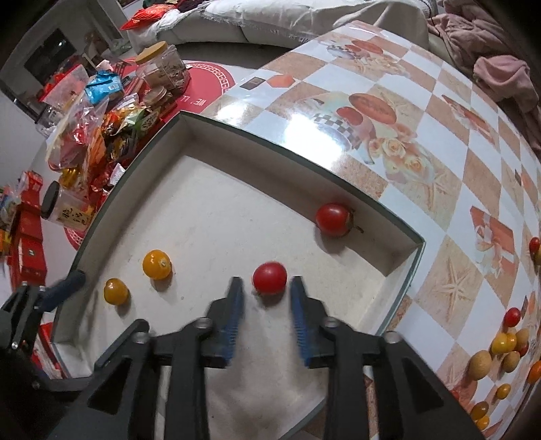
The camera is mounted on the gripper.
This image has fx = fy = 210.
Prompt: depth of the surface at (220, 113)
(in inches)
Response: 7.4 in

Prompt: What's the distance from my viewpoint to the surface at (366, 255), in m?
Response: 0.129 m

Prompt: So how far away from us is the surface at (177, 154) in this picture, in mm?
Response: 176 mm

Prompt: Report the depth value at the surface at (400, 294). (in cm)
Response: 9.1 cm

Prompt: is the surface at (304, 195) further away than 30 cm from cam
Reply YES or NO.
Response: NO

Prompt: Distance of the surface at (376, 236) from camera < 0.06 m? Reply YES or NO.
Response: NO

